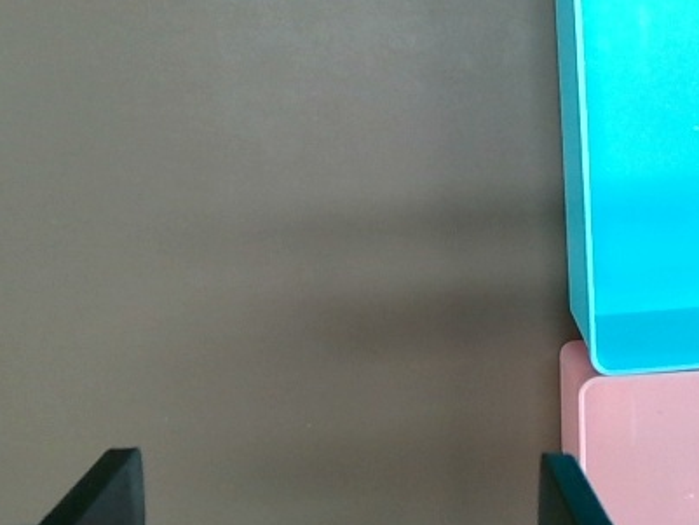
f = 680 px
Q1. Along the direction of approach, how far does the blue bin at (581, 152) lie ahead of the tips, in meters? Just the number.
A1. 0.308

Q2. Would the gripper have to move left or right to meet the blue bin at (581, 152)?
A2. right

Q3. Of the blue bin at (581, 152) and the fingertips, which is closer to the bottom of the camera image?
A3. the fingertips

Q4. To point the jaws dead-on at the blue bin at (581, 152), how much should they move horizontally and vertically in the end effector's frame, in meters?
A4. right 0.143, up 0.074

